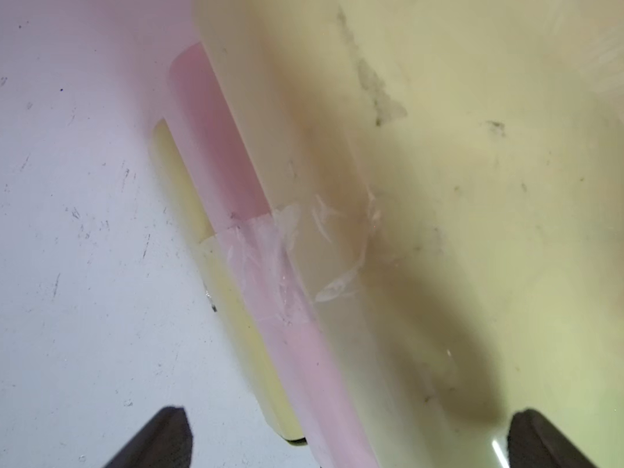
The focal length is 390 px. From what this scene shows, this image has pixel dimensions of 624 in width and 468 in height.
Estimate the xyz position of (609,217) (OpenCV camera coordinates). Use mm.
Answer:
(111, -6, 133)

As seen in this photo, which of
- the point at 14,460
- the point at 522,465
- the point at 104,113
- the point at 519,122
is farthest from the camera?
the point at 104,113

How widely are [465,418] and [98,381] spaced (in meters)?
0.238

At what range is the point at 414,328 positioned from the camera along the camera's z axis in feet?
0.312

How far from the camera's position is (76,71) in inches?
10.85

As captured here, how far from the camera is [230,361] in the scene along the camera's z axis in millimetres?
294

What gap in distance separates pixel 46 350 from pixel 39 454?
0.053m

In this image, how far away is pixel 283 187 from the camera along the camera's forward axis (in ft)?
0.358

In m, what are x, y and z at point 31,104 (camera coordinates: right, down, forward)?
(-0.173, -0.077, 0.263)

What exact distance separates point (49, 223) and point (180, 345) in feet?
0.352

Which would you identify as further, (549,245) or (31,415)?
(31,415)

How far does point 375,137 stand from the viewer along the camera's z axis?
0.299 ft

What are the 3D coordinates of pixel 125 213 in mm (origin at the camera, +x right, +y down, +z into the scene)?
(-122, -14, 278)

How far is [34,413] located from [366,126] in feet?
0.846

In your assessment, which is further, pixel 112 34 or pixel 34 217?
pixel 112 34

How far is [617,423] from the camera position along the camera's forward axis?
0.123m

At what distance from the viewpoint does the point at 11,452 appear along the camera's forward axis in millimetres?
241

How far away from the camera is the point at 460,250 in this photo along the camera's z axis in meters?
0.097

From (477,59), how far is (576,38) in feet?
0.203

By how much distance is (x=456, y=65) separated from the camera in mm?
103

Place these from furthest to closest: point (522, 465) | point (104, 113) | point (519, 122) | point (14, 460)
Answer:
1. point (104, 113)
2. point (14, 460)
3. point (519, 122)
4. point (522, 465)

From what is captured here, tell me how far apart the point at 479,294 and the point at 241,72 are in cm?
8.4

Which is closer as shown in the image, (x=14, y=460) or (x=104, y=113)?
(x=14, y=460)
